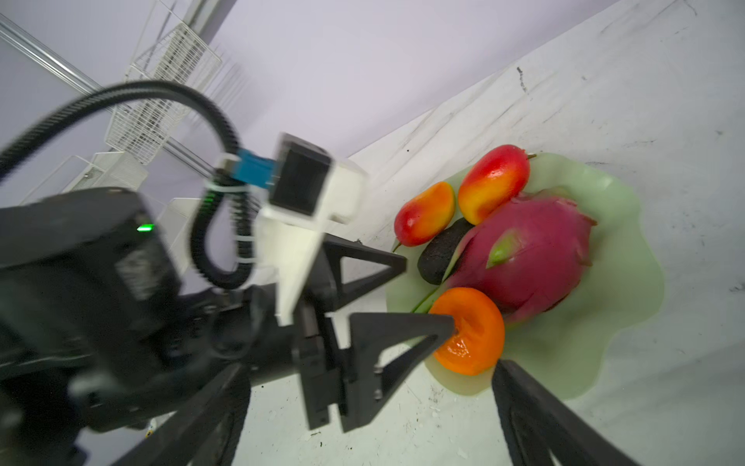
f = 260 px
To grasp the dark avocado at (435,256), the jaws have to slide right.
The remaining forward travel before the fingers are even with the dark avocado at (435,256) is 18.1 centimetres.
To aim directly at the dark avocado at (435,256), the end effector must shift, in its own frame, down.
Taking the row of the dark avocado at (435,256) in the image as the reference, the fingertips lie below it.
